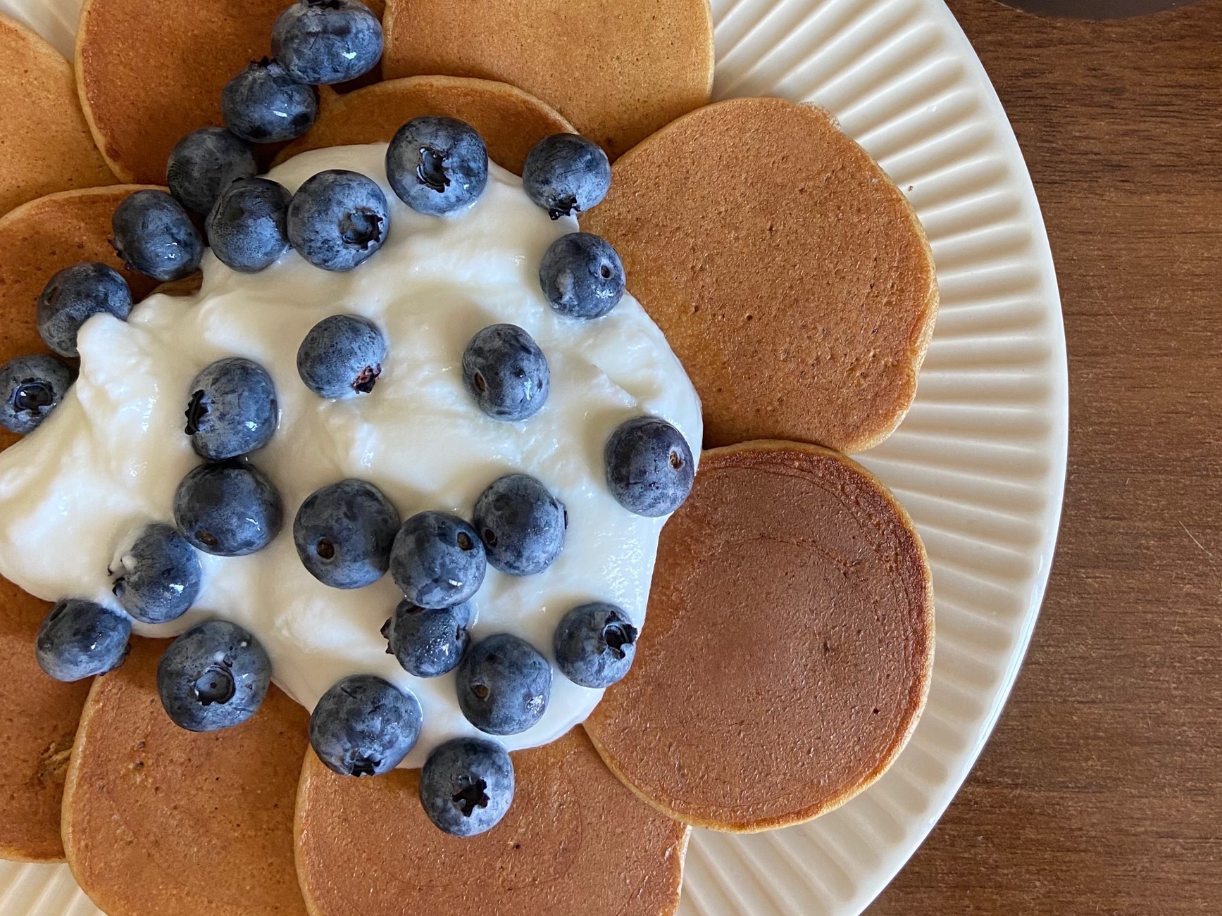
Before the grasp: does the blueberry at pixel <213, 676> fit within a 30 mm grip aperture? yes
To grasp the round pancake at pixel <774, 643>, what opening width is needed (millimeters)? 67 mm
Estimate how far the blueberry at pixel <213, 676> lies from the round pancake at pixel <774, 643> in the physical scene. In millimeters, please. 92 mm
